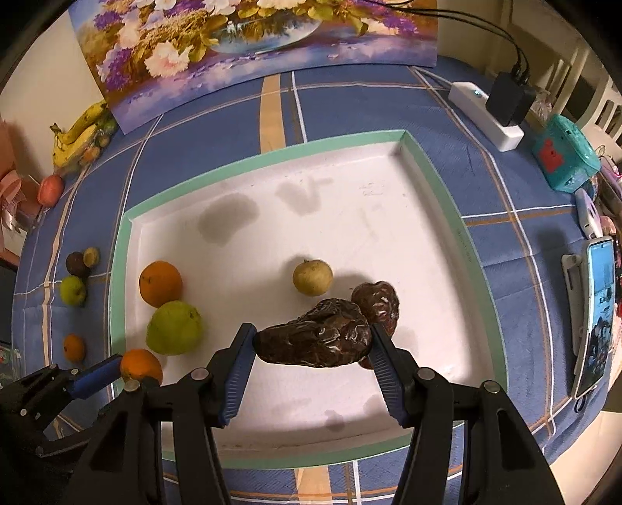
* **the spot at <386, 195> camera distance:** 19 centimeters.
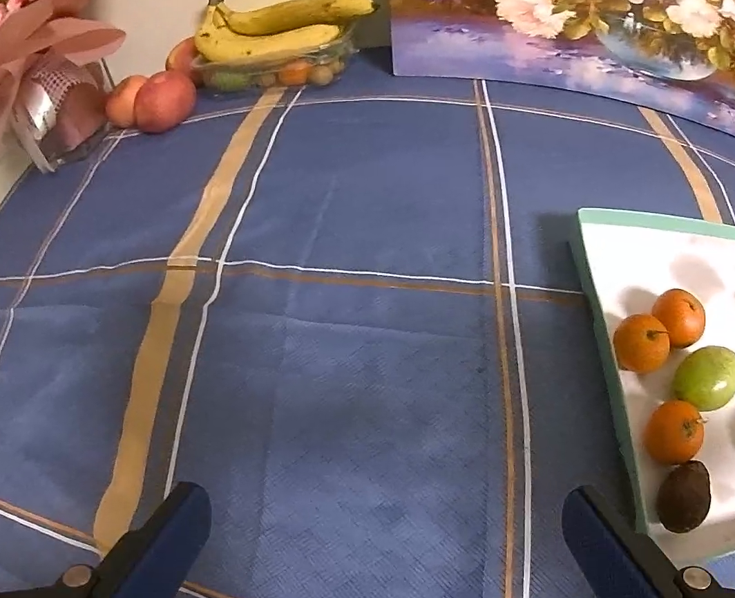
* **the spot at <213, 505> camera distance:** 20 centimeters.
